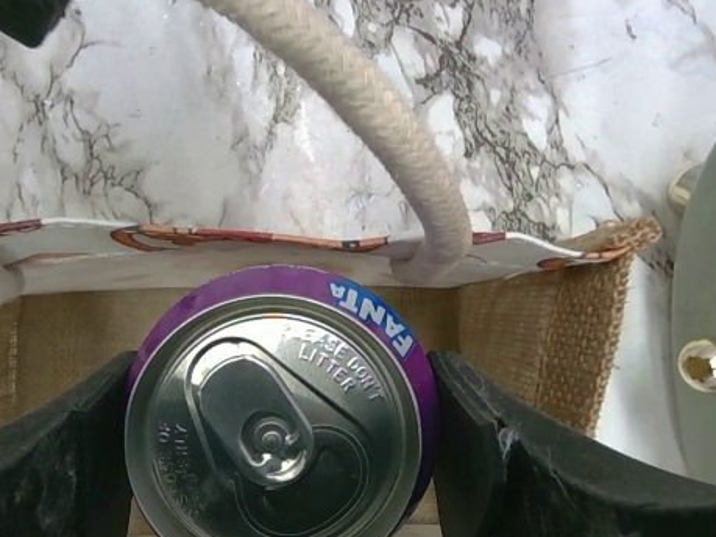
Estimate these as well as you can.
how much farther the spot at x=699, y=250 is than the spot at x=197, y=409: 15.5 cm
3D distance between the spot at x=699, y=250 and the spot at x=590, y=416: 14.1 cm
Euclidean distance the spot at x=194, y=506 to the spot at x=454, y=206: 7.5 cm
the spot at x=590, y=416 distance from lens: 15.8 cm
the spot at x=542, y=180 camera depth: 30.6 cm
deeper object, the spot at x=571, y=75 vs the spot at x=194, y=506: The spot at x=571, y=75
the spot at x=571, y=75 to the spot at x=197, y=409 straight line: 27.0 cm
